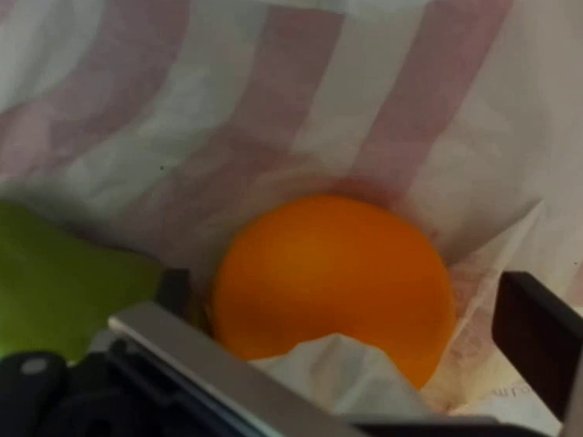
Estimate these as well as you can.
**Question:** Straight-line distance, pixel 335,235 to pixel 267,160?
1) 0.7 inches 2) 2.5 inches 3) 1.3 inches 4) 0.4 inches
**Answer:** 3)

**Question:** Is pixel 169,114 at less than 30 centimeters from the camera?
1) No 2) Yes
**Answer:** 2)

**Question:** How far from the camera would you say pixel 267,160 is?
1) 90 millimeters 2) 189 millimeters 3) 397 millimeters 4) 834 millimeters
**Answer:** 2)

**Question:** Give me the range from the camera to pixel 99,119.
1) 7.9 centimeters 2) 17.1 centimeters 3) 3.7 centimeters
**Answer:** 2)

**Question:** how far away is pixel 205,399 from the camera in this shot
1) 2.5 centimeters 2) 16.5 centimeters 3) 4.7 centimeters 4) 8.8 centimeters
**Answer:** 4)

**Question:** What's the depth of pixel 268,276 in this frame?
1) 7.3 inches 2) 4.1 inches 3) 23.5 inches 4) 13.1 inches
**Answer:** 1)

